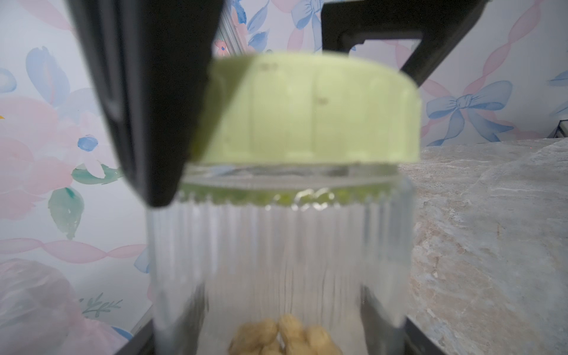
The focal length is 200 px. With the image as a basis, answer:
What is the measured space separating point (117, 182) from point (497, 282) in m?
0.67

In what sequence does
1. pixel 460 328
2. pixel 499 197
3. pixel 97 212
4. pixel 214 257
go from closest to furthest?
pixel 214 257 → pixel 460 328 → pixel 499 197 → pixel 97 212

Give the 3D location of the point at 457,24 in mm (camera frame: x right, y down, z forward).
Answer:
(69, -57, 77)

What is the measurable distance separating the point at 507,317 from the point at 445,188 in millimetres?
218

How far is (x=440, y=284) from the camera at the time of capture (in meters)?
0.28

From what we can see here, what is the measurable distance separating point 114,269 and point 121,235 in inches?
2.61

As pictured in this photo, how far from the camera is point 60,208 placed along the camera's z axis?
0.36 m

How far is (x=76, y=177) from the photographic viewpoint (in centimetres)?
37.9

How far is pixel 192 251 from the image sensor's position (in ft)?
0.25

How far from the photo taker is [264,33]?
1.925 ft

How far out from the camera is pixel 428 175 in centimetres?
43.2

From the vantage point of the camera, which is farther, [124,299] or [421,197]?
[124,299]

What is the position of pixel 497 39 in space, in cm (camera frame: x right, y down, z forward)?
(41.9, -25.6, 38.4)

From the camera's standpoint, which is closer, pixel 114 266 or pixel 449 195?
pixel 449 195

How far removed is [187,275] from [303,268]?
4.4cm

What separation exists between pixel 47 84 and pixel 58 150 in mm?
107

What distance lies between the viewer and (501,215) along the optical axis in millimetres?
317

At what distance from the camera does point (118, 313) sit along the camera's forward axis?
1.403 ft

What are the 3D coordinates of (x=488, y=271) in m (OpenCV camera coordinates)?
(0.285, 0.116, 0.270)

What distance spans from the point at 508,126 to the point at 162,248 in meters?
0.68

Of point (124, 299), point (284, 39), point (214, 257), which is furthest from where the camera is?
point (284, 39)

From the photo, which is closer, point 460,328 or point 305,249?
point 305,249

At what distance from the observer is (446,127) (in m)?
0.50
